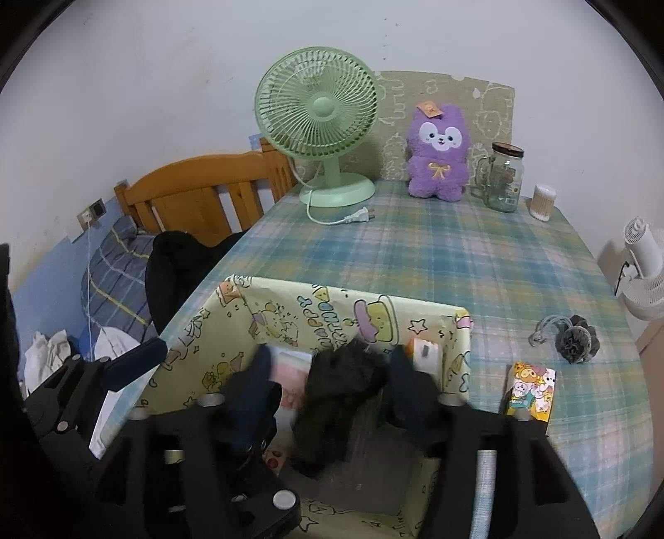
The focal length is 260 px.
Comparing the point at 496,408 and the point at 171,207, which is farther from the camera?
the point at 171,207

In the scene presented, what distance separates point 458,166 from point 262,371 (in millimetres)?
527

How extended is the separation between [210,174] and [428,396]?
83.1 cm

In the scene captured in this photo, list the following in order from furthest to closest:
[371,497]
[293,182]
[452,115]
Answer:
[293,182]
[452,115]
[371,497]

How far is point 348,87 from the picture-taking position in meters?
0.324

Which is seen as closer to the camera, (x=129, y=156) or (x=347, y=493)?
(x=347, y=493)

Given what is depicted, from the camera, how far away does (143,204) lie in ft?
2.856

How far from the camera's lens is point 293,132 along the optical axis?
371mm

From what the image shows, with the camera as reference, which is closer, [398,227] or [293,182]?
[398,227]

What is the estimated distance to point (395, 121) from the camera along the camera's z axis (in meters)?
0.490

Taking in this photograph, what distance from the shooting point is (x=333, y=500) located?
0.145 m

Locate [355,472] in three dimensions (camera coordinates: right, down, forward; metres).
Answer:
(0.020, 0.146, 0.161)

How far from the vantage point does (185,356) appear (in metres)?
0.165

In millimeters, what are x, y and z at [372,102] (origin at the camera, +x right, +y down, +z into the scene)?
(74, -318, 355)

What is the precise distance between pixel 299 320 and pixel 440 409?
0.498ft

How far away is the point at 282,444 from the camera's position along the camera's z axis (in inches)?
6.52

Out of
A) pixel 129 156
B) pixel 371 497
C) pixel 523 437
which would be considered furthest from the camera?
pixel 129 156

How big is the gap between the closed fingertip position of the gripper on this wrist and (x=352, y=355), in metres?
0.053

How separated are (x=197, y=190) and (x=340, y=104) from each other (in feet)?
2.041

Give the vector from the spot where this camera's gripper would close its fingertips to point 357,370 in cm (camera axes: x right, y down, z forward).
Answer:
(1.8, 2.2, 4.1)

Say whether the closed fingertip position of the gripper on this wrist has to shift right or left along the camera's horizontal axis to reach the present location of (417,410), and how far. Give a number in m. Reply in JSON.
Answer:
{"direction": "right", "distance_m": 0.027}

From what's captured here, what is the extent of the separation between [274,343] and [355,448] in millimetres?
131

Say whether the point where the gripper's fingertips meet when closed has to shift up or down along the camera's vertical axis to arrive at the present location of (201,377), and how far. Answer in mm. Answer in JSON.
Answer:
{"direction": "down", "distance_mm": 37}

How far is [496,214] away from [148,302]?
3.177 feet

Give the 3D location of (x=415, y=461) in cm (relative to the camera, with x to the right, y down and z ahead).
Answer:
(6.8, 13.9, 15.9)

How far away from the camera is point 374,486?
0.493ft

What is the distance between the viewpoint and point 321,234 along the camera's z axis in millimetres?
434
